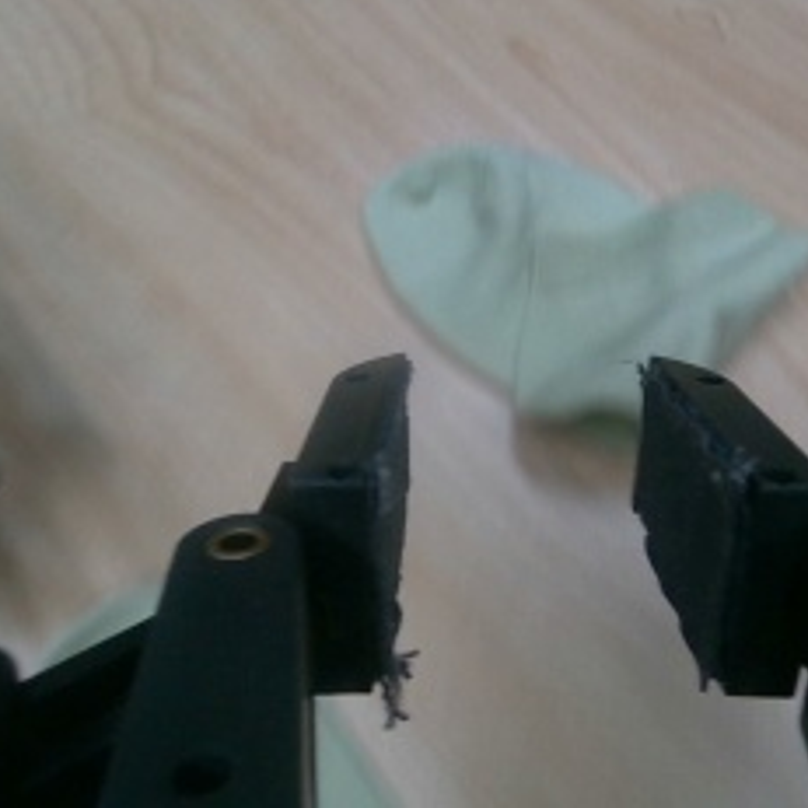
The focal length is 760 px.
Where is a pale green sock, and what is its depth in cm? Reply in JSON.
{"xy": [561, 278], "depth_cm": 23.1}
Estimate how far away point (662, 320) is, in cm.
20.5
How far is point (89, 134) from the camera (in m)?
0.262
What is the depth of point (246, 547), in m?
0.072
